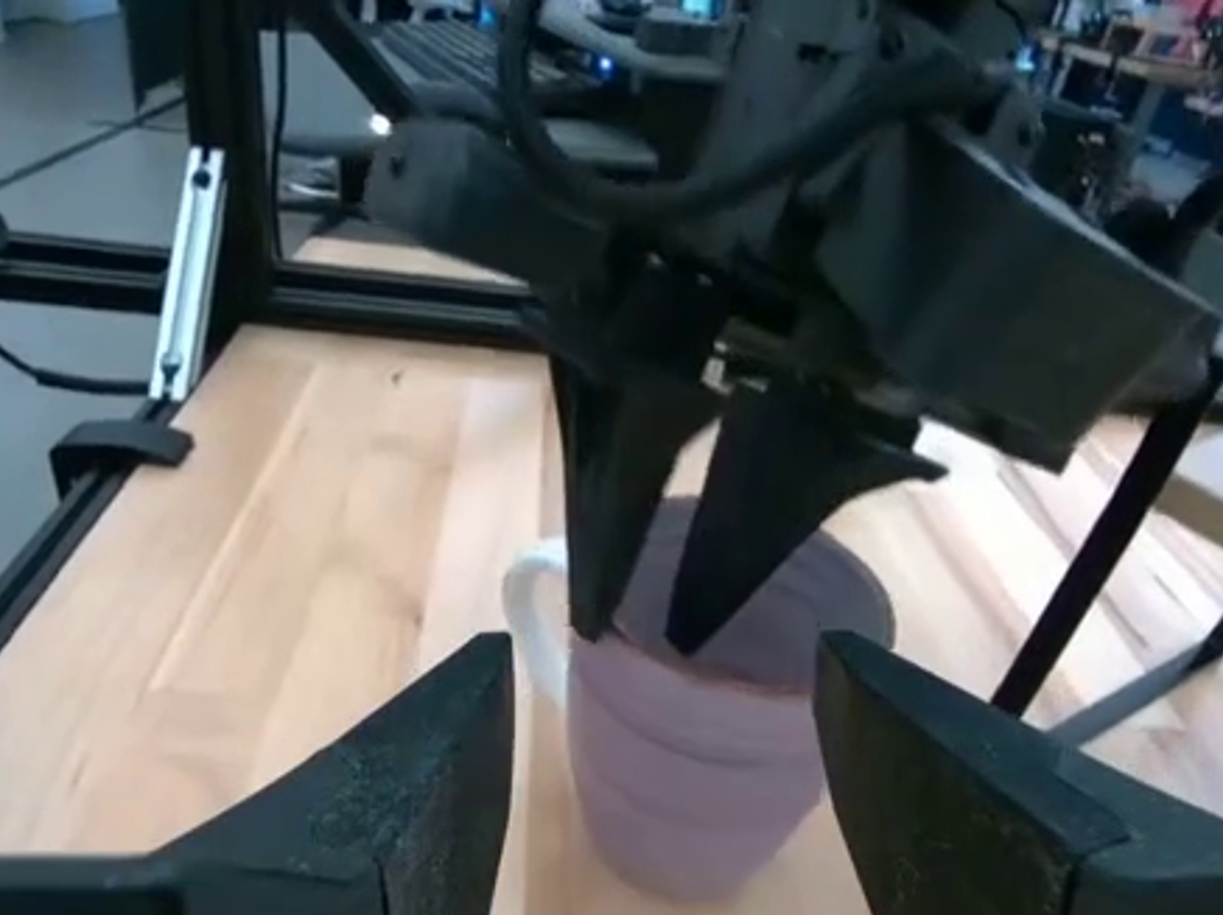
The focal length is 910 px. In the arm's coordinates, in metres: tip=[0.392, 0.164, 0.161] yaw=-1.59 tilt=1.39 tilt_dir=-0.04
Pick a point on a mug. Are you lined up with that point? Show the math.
Mug: at (709, 756)
Spot straight below the gripper: below the picture
Error right in the picture ≈ 0.029 m
Error up in the picture ≈ 0.073 m
Picture right, in the arm's axes = (cos(yaw), sin(yaw)) = (cos(-1.59), sin(-1.59)) = (-0.019, -1.000)
Picture up, in the arm's axes = (-sin(yaw), cos(yaw)) = (1.000, -0.019)
Move = error right × picture right + error up × picture up = 0.029 × (-0.019, -1.000) + 0.073 × (1.000, -0.019) = (0.072, -0.030) m
New position = tip + move = (0.392, 0.164) + (0.072, -0.030) = (0.464, 0.134) m
Distance to move = √(0.072² + (-0.030)²) = 0.078 m
Lined up (within 0.02 m)? 0.078 ≥ 0.02, so no
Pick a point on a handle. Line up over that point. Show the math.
Handle: at (524, 603)
Spot straight below the gripper: below the picture
Error right in the picture ≈ -0.020 m
Error up in the picture ≈ 0.157 m
Picture right, in the arm's axes = (cos(yaw), sin(yaw)) = (cos(-1.59), sin(-1.59)) = (-0.019, -1.000)
Picture up, in the arm's axes = (-sin(yaw), cos(yaw)) = (1.000, -0.019)
Move = error right × picture right + error up × picture up = -0.020 × (-0.019, -1.000) + 0.157 × (1.000, -0.019) = (0.157, 0.017) m
New position = tip + move = (0.392, 0.164) + (0.157, 0.017) = (0.549, 0.181) m
Distance to move = √(0.157² + 0.017²) = 0.158 m
Already lined up (within 0.02 m)? 0.158 ≥ 0.02, so no
